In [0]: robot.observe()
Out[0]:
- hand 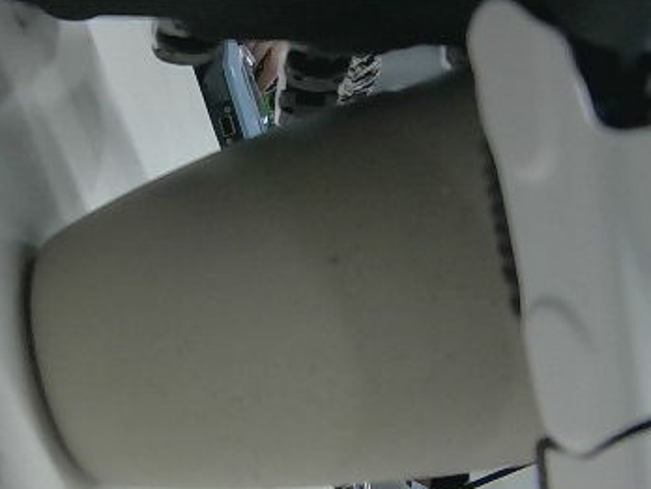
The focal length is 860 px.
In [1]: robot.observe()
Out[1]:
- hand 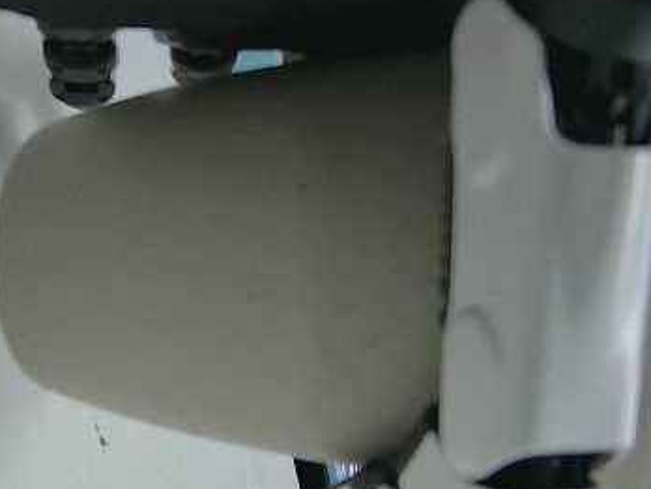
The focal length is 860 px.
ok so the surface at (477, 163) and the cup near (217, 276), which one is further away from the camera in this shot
Between the surface at (477, 163) and the cup near (217, 276), the object deeper in the scene is the cup near (217, 276).
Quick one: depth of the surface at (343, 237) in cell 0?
Measured from the camera, the surface at (343, 237) in cell 0 is 131 mm away.
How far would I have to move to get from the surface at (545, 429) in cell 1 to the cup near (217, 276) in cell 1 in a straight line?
The vector from the surface at (545, 429) in cell 1 to the cup near (217, 276) in cell 1 has a length of 49 mm.
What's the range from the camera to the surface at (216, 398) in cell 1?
The surface at (216, 398) in cell 1 sits 120 mm from the camera.
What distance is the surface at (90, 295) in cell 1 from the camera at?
Measured from the camera, the surface at (90, 295) in cell 1 is 126 mm away.
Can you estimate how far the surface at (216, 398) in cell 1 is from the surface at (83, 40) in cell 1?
Going straight from the surface at (83, 40) in cell 1 to the surface at (216, 398) in cell 1 covers 69 mm.
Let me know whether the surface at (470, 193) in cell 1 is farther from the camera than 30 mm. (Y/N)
Y.
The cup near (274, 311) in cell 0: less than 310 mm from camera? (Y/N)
Y.
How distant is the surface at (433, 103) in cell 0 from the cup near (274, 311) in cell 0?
The Euclidean distance from the cup near (274, 311) in cell 0 to the surface at (433, 103) in cell 0 measures 39 mm.
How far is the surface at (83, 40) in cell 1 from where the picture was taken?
Measured from the camera, the surface at (83, 40) in cell 1 is 147 mm away.
